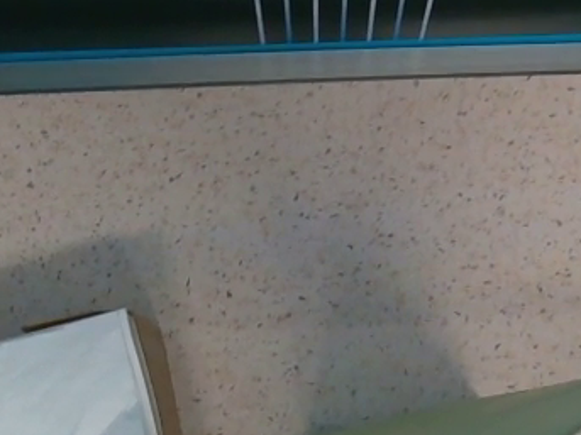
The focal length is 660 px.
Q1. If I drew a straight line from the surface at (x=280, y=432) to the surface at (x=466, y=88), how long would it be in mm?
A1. Approx. 255 millimeters

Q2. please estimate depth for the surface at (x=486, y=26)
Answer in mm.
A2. Approx. 462 millimeters

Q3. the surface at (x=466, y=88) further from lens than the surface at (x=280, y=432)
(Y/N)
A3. Y

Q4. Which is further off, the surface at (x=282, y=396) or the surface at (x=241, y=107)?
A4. The surface at (x=241, y=107)

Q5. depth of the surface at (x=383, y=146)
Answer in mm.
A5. Approx. 435 millimeters

